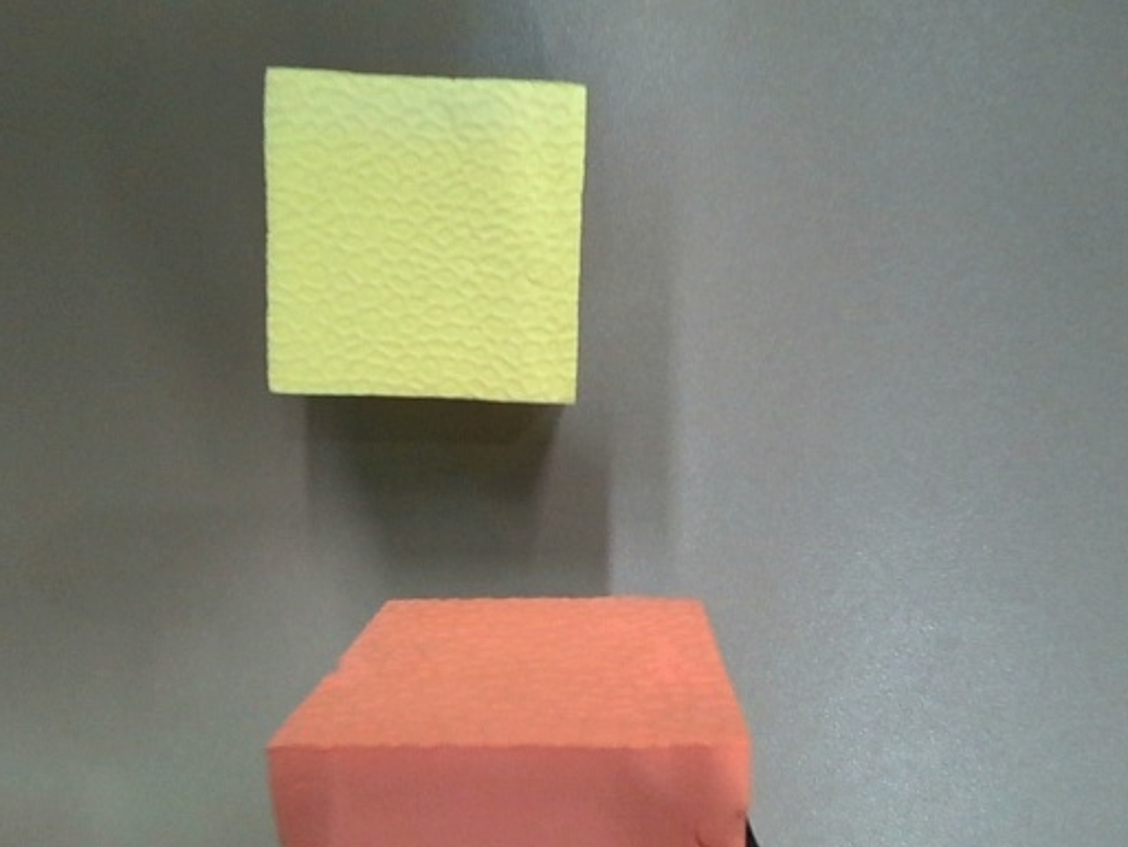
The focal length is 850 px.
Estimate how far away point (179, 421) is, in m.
0.234
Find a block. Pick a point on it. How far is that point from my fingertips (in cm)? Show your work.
Where the fingertips would meet: at (545, 806), depth ≈ 16.4 cm
Block: at (511, 784), depth ≈ 10.7 cm
Ahead = object depth - fingertip depth = 10.7 - 16.4 = -5.7 cm
Right of the fingertips ≈ 0.0 cm
Down from the fingertips ≈ -2.4 cm
Distance = √(ahead² + right² + down²) = √((-5.7)² + 0.0² + (-2.4)²) = 6.2 cm
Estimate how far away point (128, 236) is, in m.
0.229
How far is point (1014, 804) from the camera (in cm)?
23.7
